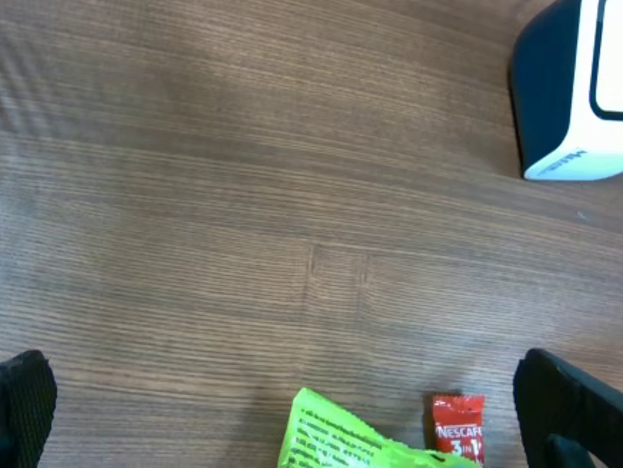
Prompt: From the wrist camera view, is the red sachet near (455, 410) on the gripper's left side?
A) Yes
B) No
Response: B

Prompt: Figure out the distance from the fingertips to the green packet near (332, 440).
A) 84.2 centimeters
B) 184.1 centimeters
C) 38.5 centimeters
D) 17.6 centimeters
Response: D

Prompt: Say how the jaws should travel, in their own frame, to arrive at the white barcode scanner near (597, 59).
A) 19.6 centimeters to the left; 3.1 centimeters up; 23.3 centimeters forward
B) 19.6 centimeters to the right; 3.1 centimeters down; 23.3 centimeters forward
C) 19.6 centimeters to the right; 3.1 centimeters up; 23.3 centimeters forward
D) 19.6 centimeters to the left; 3.1 centimeters down; 23.3 centimeters forward
Response: C

Prompt: Ignoring left-right and up-down, how far ahead of the fingers along the tool axis is the red sachet near (455, 410)?
A) 3.9 centimeters
B) 13.4 centimeters
C) 7.2 centimeters
D) 24.9 centimeters
Response: B

